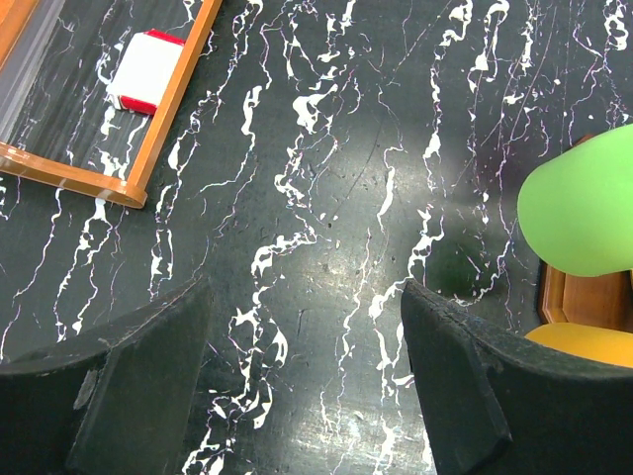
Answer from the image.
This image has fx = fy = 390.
camera to the surface at (x=390, y=455) distance pls
Measure in millimeters. A rough figure will do. Just the number.
Answer:
309
farther from camera: the surface at (x=510, y=336) than the surface at (x=477, y=34)? (Y/N)
Answer:
N
distance camera the surface at (x=281, y=237)
Measure in millimeters. A rough figure will do. Just the number.
Answer:
342
If I'm looking through this camera, how far away is the surface at (x=392, y=39) in millimeters? A rough figure will do. Just the number.
Answer:
391
is the surface at (x=229, y=412) further away than 100 mm from cam
(Y/N)
Answer:
Y
Taking depth into account, what's the distance between the surface at (x=390, y=455) and the surface at (x=281, y=237) in millimeters? A rough figure will do. Just the number.
Answer:
200
